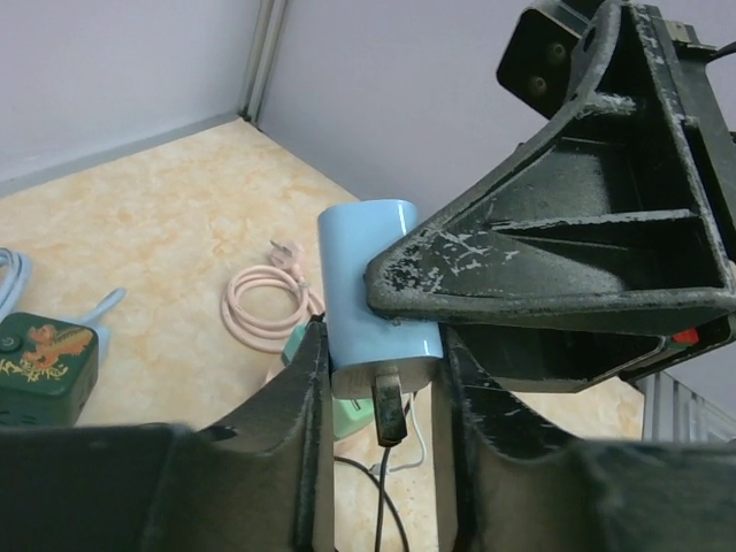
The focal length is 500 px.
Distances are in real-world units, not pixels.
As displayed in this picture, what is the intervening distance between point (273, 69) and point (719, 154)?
751mm

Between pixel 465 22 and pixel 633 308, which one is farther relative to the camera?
pixel 465 22

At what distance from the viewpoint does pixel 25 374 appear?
305mm

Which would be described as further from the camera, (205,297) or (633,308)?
(205,297)

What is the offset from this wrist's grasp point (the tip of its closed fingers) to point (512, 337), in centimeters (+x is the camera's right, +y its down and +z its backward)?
(4.1, 0.1, -1.3)

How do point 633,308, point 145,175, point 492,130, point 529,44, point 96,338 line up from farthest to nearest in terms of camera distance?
point 492,130 > point 145,175 > point 96,338 > point 529,44 > point 633,308

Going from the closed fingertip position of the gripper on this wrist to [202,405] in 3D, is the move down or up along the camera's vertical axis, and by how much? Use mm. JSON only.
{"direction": "down", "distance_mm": 90}

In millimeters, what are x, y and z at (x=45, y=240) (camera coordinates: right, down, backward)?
(-306, -33, -482)

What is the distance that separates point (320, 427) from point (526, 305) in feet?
0.187

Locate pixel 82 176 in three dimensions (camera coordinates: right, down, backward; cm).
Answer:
(-31.5, -11.0, -55.9)

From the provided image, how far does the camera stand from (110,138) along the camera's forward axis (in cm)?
61.7

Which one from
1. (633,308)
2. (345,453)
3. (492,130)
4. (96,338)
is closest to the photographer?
(633,308)

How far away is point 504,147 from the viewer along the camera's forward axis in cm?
65.4

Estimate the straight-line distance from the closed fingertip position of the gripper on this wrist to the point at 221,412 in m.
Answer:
0.321

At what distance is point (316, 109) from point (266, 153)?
0.378 feet

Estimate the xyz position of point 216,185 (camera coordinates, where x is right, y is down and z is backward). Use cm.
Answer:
(-18.9, -11.3, -63.2)

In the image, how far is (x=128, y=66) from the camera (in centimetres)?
58.0

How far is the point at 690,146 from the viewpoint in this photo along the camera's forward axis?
0.431ft

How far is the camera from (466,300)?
112 millimetres

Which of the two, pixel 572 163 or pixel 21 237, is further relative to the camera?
pixel 21 237

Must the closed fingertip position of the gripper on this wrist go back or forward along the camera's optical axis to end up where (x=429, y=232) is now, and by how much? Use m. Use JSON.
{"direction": "back", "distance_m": 0.031}

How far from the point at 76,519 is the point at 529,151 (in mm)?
122

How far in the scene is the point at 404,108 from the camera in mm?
699

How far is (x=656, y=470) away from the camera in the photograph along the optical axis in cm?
3.2

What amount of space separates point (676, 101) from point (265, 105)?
30.25 inches

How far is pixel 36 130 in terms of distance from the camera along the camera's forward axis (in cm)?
53.0

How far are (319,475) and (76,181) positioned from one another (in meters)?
0.584
